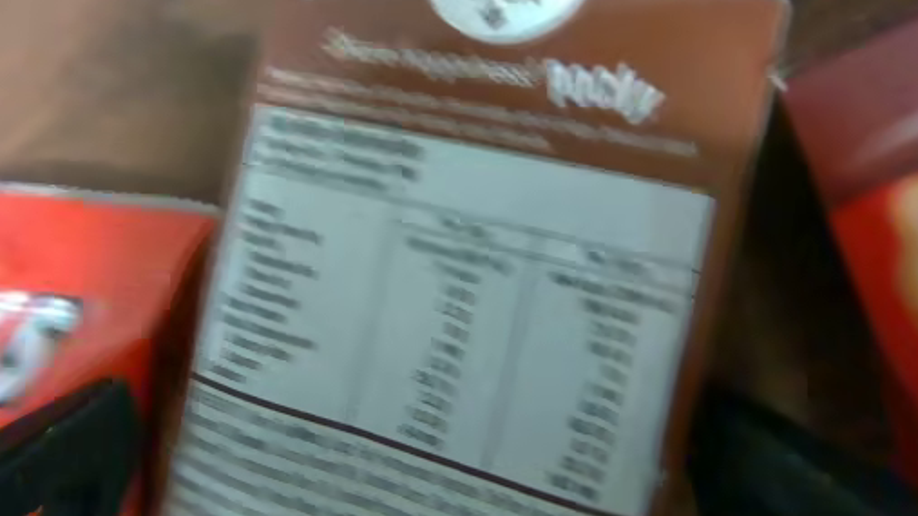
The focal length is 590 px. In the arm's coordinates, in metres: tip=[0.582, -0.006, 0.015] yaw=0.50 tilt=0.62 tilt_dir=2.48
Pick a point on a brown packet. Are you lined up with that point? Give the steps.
Brown packet: at (484, 238)
Spot straight below the gripper: (400, 410)
Gap right in the image: about 0.015 m
Gap up in the image: about 0.027 m
Image right, in the arm's axes = (cos(yaw), sin(yaw)) = (cos(0.50), sin(0.50)) = (0.878, 0.479)
Image up, in the arm's axes = (-sin(yaw), cos(yaw)) = (-0.479, 0.878)
Move = gap right * image right + gap up * image up = 0.015 * (0.878, 0.479) + 0.027 * (-0.479, 0.878) = (0.000, 0.031) m
New position = tip + move = (0.582, -0.006) + (0.000, 0.031) = (0.582, 0.025) m
Length of the move = sqrt(0.000^2 + 0.031^2) = 0.031 m
Lined up (within 0.02 m)? 0.031 >= 0.02, so no
